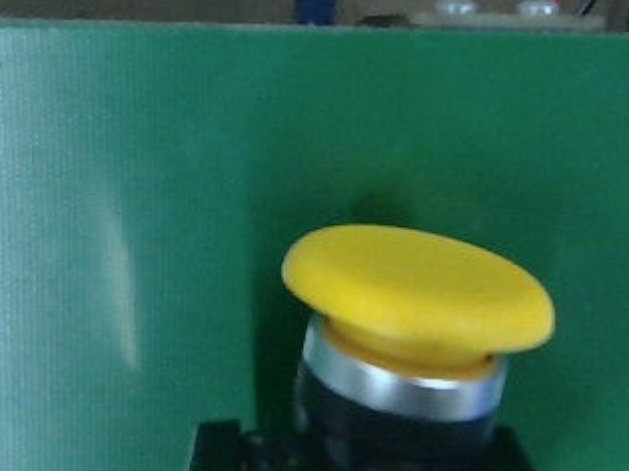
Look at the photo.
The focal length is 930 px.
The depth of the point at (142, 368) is 7 inches.
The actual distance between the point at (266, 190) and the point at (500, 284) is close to 2 inches.
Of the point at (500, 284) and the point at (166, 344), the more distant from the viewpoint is the point at (166, 344).
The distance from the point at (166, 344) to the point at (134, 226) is 1 inch.
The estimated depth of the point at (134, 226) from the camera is 6 inches.
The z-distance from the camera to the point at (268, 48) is 6 inches.
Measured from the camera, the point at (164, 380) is 7 inches away.
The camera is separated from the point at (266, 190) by 6 inches.
